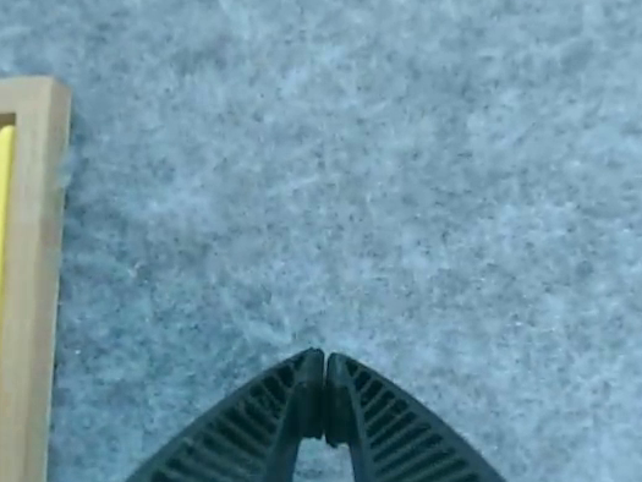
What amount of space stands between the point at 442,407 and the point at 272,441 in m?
0.05

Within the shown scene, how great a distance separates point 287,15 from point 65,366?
0.11 meters

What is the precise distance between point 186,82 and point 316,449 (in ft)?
0.34

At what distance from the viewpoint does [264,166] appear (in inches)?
5.84

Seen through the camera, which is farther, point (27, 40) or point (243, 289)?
point (27, 40)

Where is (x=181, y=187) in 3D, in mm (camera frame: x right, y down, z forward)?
(-37, -14, 151)

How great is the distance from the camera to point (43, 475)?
140mm

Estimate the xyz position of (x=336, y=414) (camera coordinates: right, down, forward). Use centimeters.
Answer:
(0.3, 3.6, 11.3)

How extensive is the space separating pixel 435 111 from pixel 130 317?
0.10 metres

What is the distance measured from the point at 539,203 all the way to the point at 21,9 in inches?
6.19

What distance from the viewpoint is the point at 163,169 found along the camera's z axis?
15.2 cm

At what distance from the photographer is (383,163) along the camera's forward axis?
144 millimetres

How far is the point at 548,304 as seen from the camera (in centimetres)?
13.2

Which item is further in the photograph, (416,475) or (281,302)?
(281,302)

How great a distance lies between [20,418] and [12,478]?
1.4 centimetres

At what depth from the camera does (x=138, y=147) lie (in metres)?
0.15

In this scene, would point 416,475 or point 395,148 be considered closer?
point 416,475

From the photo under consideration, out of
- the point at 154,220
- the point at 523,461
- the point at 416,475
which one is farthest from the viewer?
the point at 154,220

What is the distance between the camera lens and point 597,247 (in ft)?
0.43

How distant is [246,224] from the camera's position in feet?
0.48

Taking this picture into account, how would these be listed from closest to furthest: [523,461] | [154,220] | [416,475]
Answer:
1. [416,475]
2. [523,461]
3. [154,220]

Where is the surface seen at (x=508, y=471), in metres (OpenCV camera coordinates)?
(0.044, 0.054, 0.126)

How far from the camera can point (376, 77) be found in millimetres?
149
